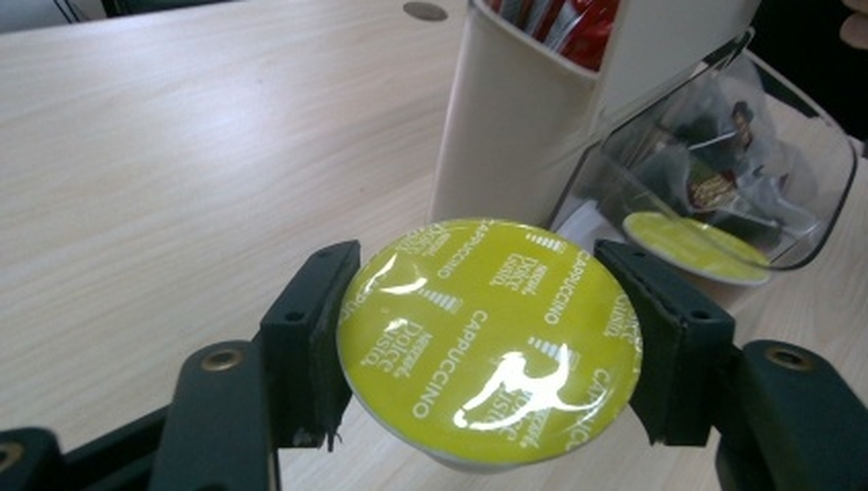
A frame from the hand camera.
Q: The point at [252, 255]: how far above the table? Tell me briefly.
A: Its height is 0.0 centimetres.
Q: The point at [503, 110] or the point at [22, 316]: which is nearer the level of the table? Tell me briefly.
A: It's the point at [22, 316].
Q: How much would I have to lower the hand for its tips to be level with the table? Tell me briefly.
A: I'd estimate 11.4 centimetres.
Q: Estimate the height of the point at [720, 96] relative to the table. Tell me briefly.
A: It's 10.7 centimetres up.
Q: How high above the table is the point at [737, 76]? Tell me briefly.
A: It's 11.4 centimetres up.
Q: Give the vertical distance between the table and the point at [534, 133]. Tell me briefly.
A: Its height is 10.9 centimetres.
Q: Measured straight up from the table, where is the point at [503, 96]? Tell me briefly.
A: It's 11.6 centimetres up.
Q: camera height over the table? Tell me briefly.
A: It's 20.2 centimetres up.
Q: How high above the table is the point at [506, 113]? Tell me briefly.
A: It's 11.0 centimetres up.
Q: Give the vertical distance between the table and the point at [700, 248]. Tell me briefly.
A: It's 9.4 centimetres up.
